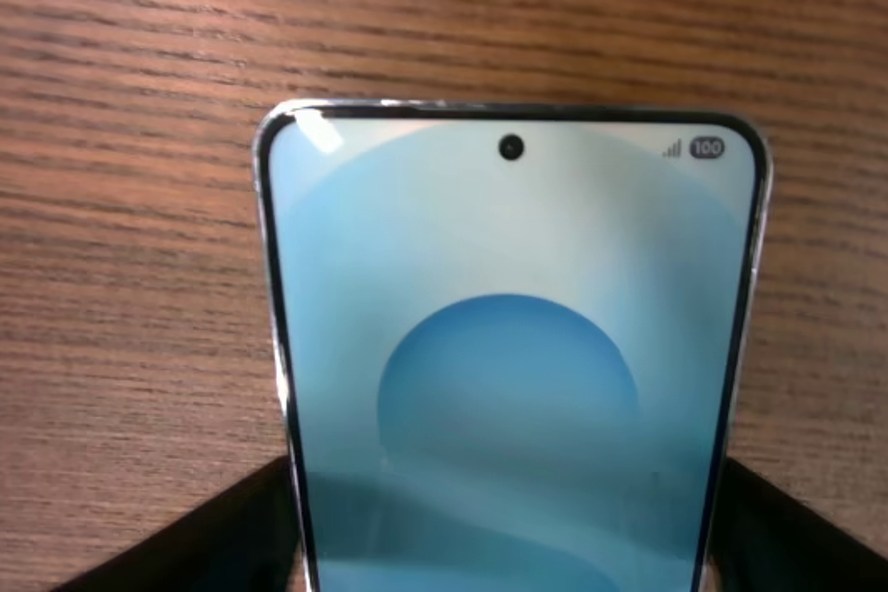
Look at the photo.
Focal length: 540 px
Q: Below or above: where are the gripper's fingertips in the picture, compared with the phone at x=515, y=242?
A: Below.
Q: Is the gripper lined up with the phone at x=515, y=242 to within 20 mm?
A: No.
